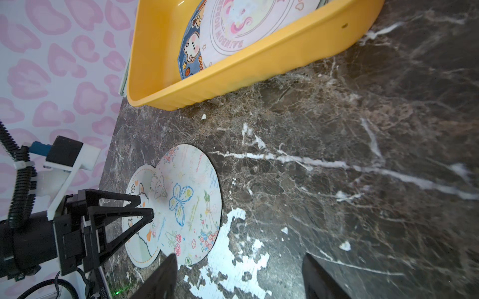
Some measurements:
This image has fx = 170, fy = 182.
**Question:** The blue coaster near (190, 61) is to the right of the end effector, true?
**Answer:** No.

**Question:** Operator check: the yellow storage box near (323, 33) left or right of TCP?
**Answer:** Right.

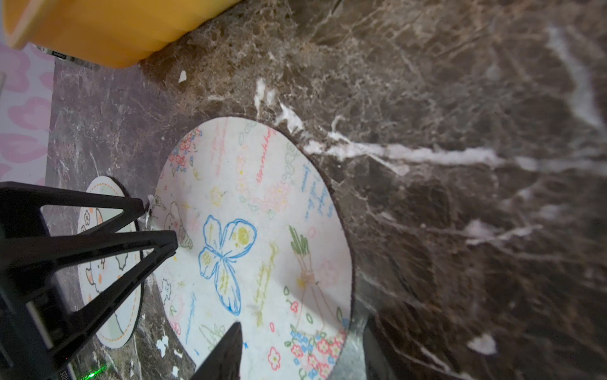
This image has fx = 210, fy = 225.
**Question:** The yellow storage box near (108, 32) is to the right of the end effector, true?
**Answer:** No.

